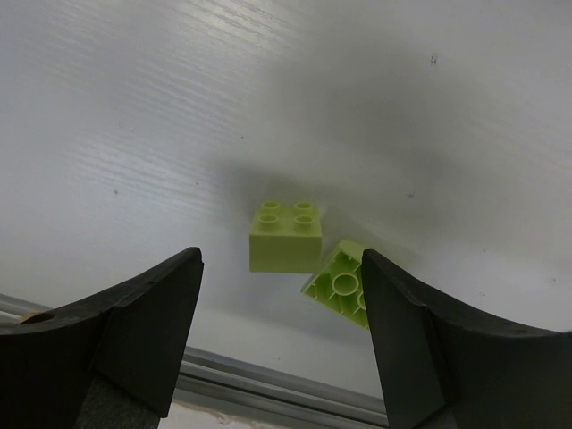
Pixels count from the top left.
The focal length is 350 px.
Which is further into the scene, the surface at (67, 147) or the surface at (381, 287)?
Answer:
The surface at (67, 147).
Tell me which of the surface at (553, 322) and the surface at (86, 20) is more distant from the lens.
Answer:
The surface at (553, 322).
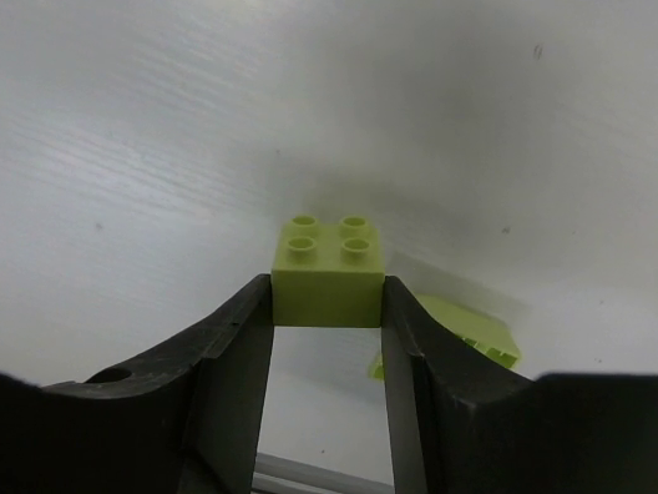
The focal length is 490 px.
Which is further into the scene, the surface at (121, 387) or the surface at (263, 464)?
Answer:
The surface at (263, 464).
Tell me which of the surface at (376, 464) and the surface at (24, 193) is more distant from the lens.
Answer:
The surface at (376, 464).
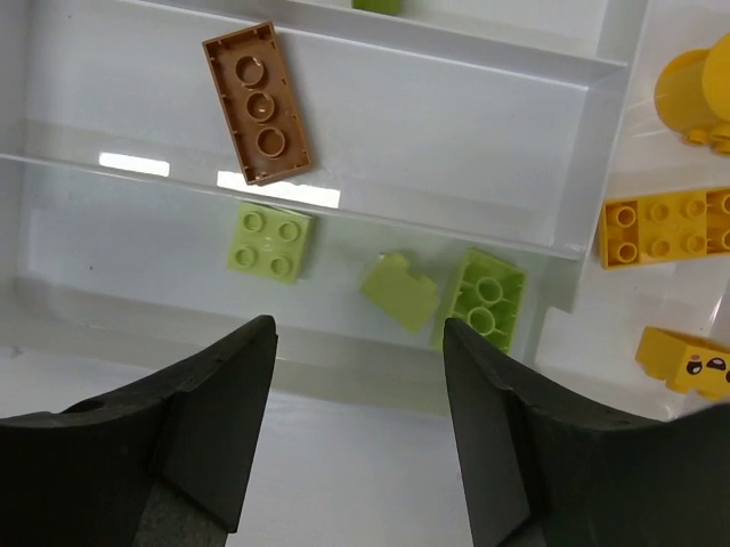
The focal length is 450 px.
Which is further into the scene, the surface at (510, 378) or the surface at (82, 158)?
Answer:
The surface at (82, 158).
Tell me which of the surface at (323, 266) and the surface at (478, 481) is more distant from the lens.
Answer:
The surface at (323, 266).
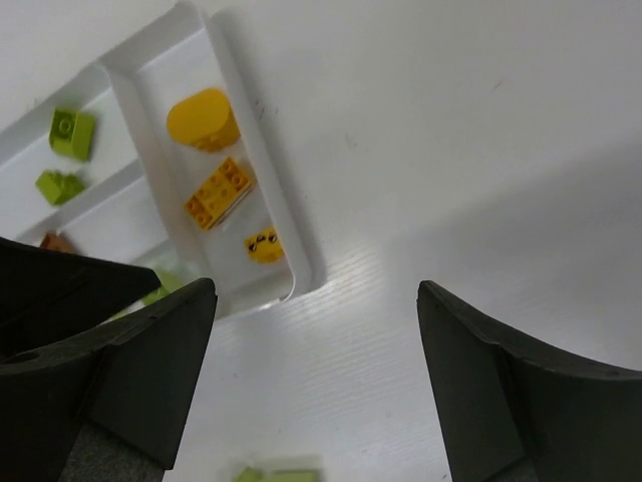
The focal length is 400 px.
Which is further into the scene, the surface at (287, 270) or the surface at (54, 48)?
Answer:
The surface at (54, 48).
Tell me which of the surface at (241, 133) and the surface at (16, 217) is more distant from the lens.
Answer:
The surface at (16, 217).
